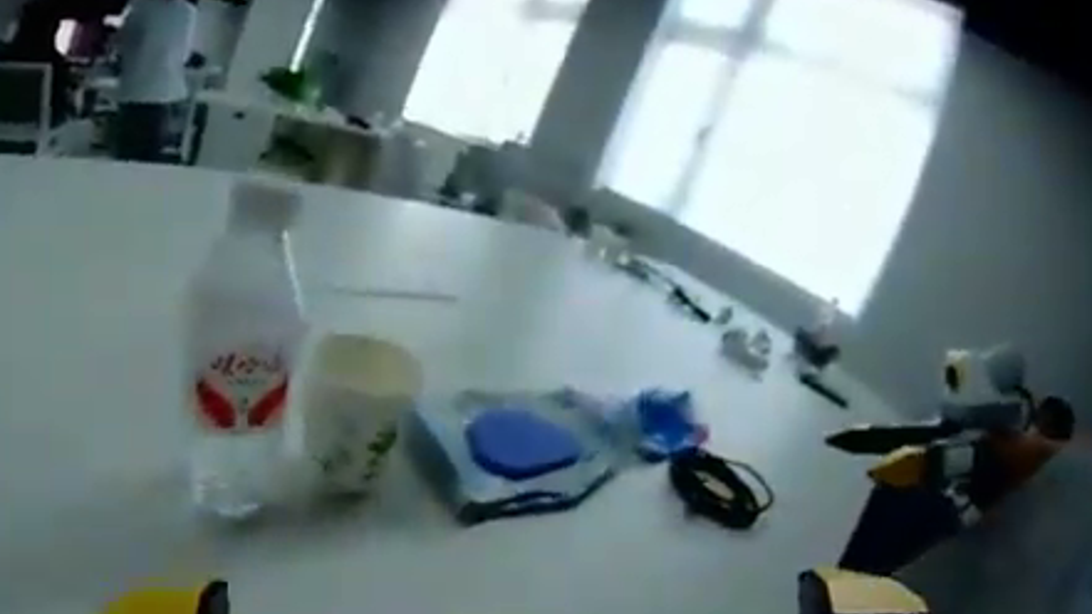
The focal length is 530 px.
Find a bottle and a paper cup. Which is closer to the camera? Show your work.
Bottle: at (243, 325), depth ≈ 20.7 cm
Paper cup: at (350, 419), depth ≈ 27.2 cm
Comparison: 20.7 < 27.2
Answer: bottle
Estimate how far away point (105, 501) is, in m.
0.218
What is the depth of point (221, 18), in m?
4.266
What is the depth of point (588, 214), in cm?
300.1
